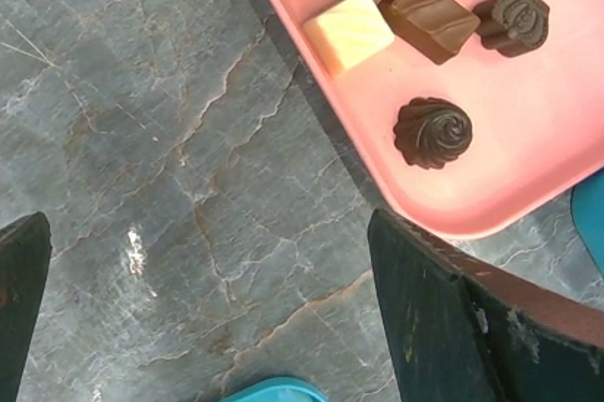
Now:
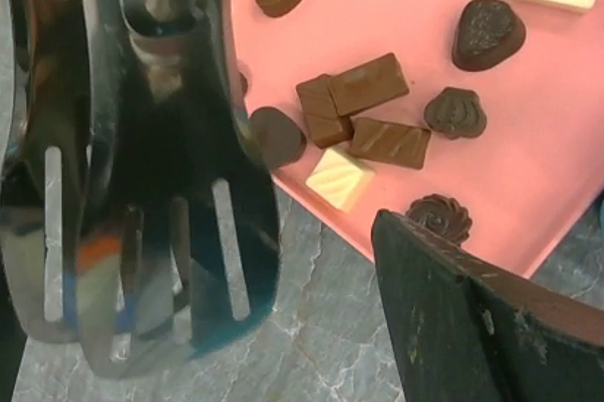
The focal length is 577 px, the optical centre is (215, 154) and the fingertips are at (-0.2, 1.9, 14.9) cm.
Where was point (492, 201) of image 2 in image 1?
[494, 130]
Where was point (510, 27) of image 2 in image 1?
out of view
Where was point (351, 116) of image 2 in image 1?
out of view
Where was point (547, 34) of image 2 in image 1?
out of view
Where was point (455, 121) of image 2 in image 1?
[521, 29]
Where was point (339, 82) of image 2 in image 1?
out of view
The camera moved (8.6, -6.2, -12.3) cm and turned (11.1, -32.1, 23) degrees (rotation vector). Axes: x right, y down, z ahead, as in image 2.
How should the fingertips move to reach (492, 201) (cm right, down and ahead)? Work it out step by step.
In image 1: (494, 130)
Lens distortion: small
Without the rotation = (494, 130) rotated by (-11.1, 32.1, -23) degrees = (1072, -7)
Parallax in x = 1072 - 492 = 580 px
Pixels from centre = 1072 - 215 = 857 px
Depth = (focal length * move right - pixels from centre * move ahead) / parallax = (577 * 8.6 - 857 * (-12.3)) / 580 = (4962.2 - (-10541.1)) / 580 = 15503.3 / 580 = 26.7 cm
Right of the camera: about 13.0 cm
Down from the camera: about 2.2 cm
Offset = (right, down, depth) - fingertips = (13.0, 2.2, 26.7) - (-0.2, 1.9, 14.9) = (13.2, 0.3, 11.8) cm
Would the fingertips close on that exact spot? no
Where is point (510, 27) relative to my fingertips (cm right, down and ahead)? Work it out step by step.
In image 1: out of view, so can't triangulate
Depth: about 25.4 cm
Right of the camera: about 13.2 cm
Down from the camera: about -5.7 cm
Offset = (right, down, depth) - fingertips = (13.2, -5.7, 25.4) - (-0.2, 1.9, 14.9) = (13.4, -7.6, 10.5) cm
Would the fingertips close on that exact spot? no
